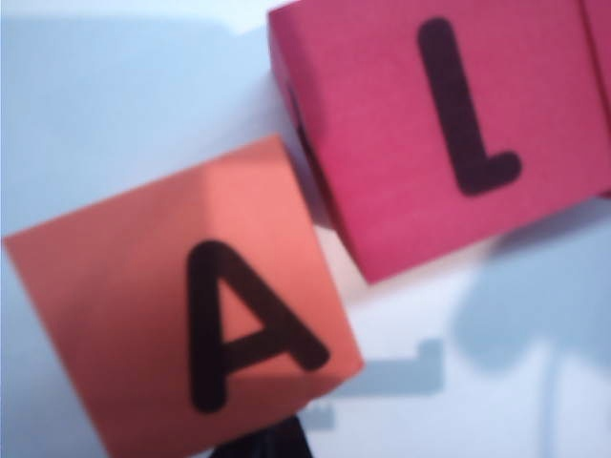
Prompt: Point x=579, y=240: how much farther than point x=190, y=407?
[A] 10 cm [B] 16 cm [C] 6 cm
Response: C

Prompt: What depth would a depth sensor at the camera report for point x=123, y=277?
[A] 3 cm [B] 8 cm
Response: B

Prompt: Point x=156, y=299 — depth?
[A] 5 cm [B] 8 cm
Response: B

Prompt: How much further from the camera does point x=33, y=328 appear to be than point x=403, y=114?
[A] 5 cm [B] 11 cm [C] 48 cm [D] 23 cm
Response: A

